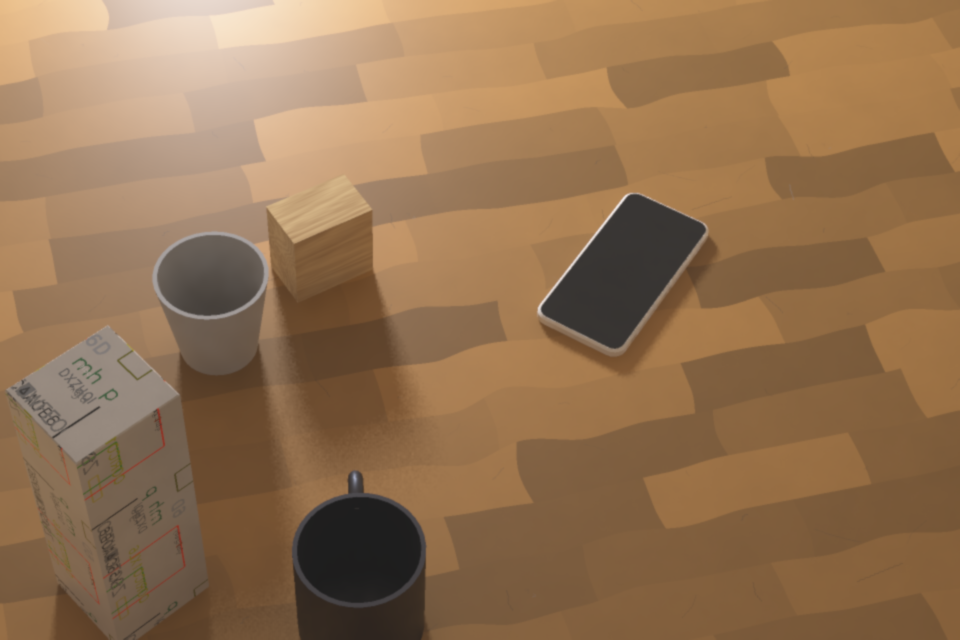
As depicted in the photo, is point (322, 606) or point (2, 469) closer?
point (322, 606)

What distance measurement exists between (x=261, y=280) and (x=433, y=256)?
0.158 m

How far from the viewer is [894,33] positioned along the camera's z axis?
1.563 meters

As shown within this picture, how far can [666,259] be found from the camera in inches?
54.41

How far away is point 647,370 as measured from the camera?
1325 mm

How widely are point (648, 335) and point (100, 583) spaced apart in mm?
449

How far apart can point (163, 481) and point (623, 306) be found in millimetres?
412

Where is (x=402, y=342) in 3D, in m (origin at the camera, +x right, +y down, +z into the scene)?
(-0.056, 0.016, 1.334)

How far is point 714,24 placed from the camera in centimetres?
156.3

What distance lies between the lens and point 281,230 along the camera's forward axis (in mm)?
1316

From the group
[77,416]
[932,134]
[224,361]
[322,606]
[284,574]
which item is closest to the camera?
[77,416]

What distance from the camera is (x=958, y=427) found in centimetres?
130.3

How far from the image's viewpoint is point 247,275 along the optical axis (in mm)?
1303

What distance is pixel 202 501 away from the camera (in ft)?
4.072

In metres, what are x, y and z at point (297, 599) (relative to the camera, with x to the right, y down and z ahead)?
(-0.113, 0.173, 1.139)

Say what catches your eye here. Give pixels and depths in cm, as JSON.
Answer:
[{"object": "block", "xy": [320, 237], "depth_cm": 131.4}, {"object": "mug", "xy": [359, 568], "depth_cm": 120.8}]

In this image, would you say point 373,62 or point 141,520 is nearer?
point 141,520

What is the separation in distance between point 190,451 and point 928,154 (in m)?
0.637
